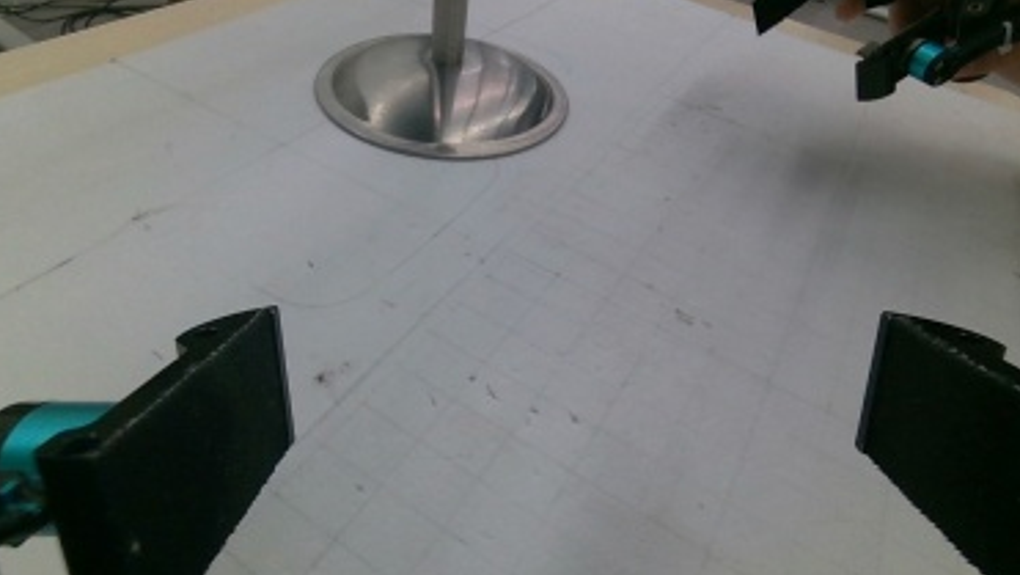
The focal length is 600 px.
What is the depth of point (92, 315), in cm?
21.1
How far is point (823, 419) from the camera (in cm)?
22.3
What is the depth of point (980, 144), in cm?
40.7
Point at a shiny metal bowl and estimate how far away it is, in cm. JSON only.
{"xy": [477, 108], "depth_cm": 33.7}
